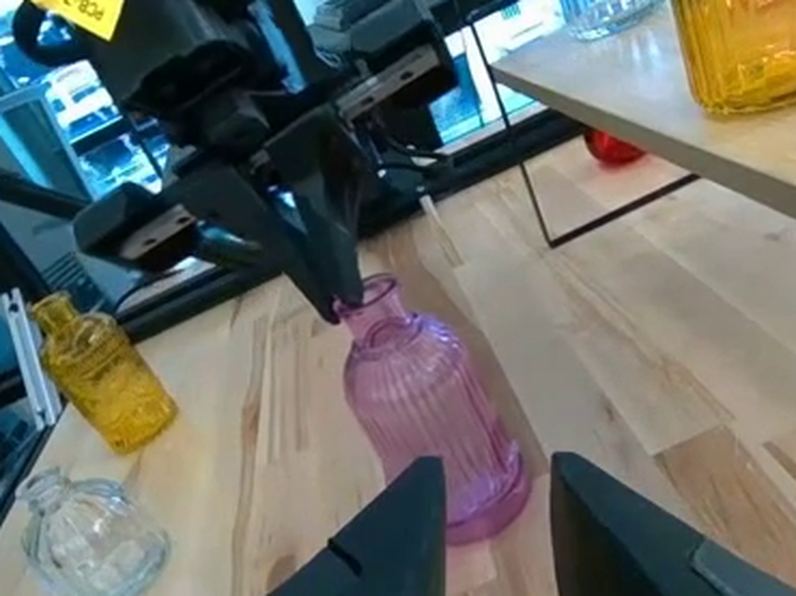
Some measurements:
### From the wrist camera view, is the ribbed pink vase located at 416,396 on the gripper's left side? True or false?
true

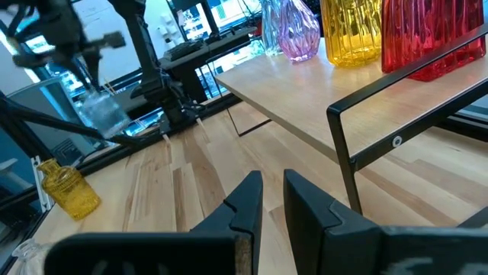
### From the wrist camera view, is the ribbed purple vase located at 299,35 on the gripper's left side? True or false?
false

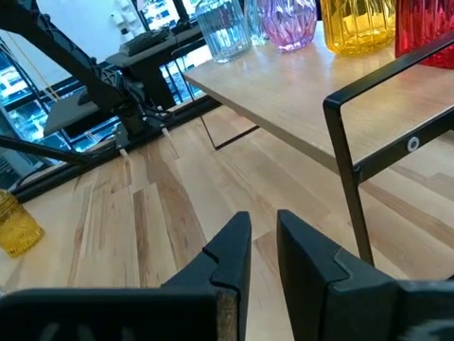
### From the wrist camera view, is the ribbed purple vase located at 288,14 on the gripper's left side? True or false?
false

